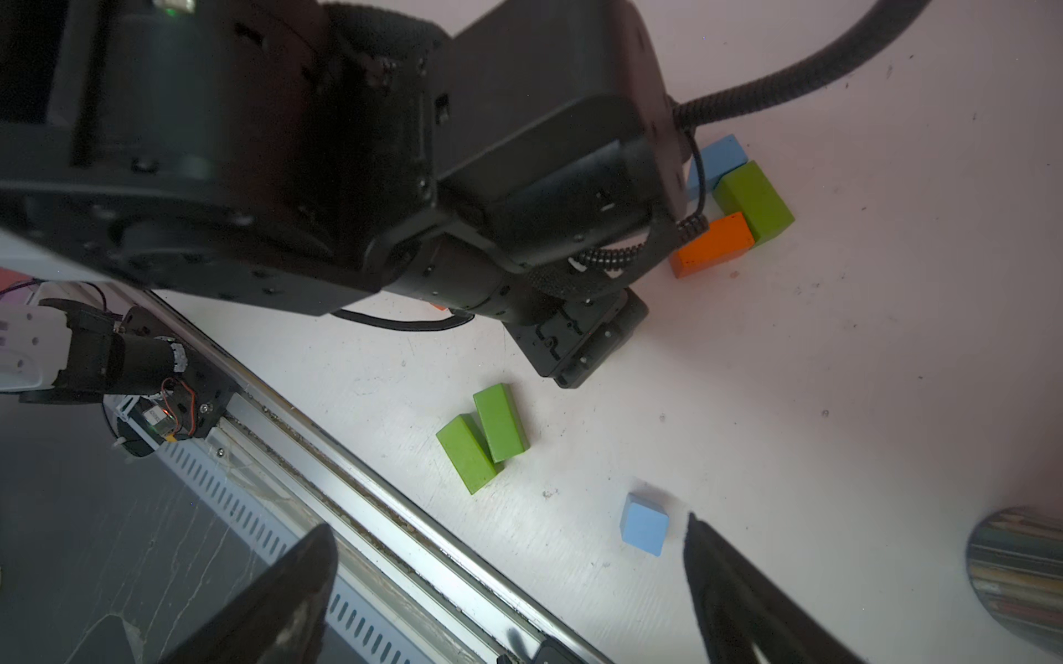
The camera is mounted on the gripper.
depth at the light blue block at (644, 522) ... 12 in.
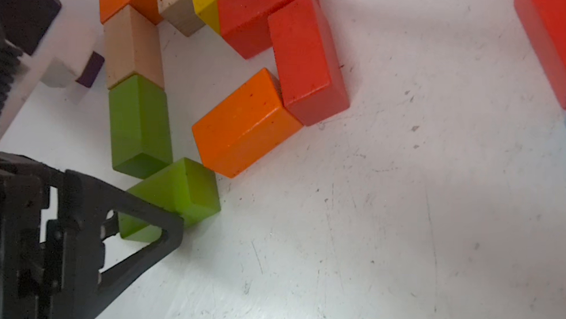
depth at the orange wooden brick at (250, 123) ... 9 in.
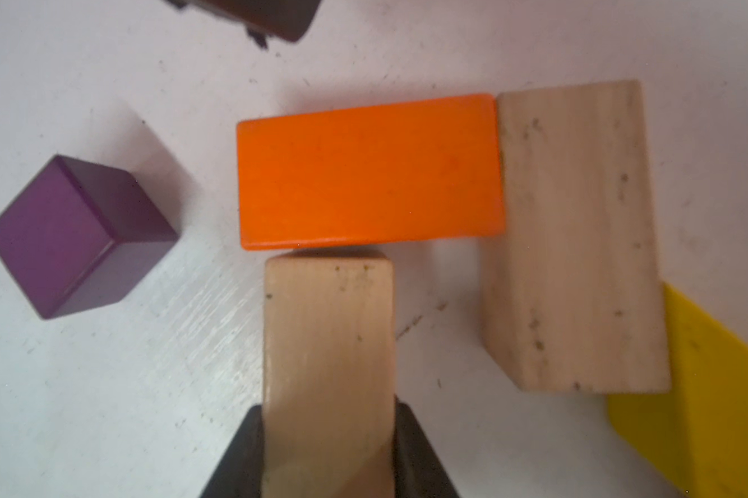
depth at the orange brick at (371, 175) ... 3 in.
